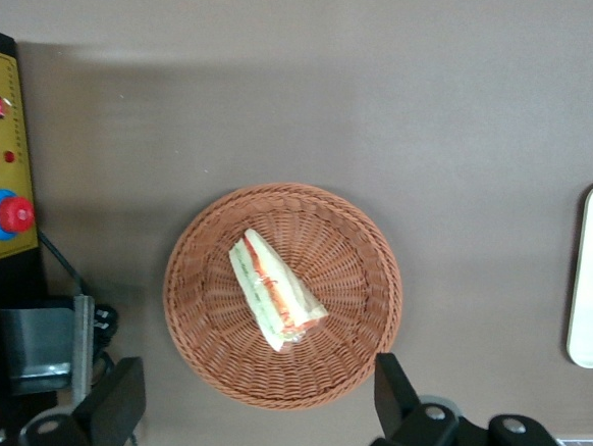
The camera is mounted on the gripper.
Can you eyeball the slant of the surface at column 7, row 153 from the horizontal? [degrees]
88

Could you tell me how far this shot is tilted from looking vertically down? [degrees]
9

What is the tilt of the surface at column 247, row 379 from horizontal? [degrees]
56

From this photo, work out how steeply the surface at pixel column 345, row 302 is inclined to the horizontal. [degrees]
4

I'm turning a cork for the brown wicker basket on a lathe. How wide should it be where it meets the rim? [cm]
27

